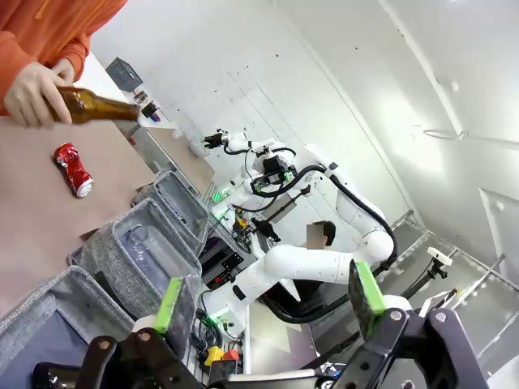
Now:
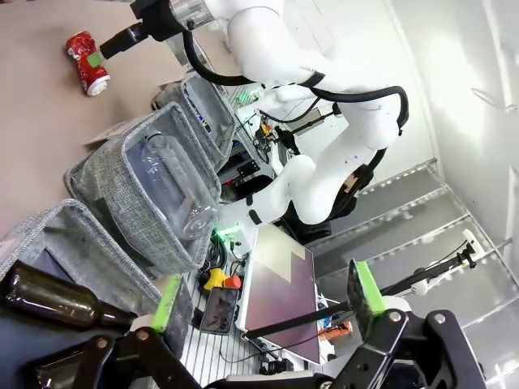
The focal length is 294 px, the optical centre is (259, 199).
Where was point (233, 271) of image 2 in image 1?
[231, 348]
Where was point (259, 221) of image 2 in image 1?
[244, 296]
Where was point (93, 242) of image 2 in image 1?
[96, 304]
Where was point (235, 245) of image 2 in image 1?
[228, 326]
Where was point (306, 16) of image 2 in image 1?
[260, 108]
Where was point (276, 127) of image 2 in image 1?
[253, 219]
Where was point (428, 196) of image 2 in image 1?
[413, 247]
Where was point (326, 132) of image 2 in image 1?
[301, 215]
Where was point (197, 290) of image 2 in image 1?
[199, 368]
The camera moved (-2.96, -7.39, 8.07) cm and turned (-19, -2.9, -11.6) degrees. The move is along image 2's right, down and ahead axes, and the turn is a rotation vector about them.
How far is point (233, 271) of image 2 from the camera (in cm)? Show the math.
In image 1: (231, 348)
Lens distortion: too large to triangulate
Depth ~ 97.8 cm
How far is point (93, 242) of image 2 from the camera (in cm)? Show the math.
In image 1: (96, 304)
Lens distortion: too large to triangulate
Depth ~ 31.2 cm
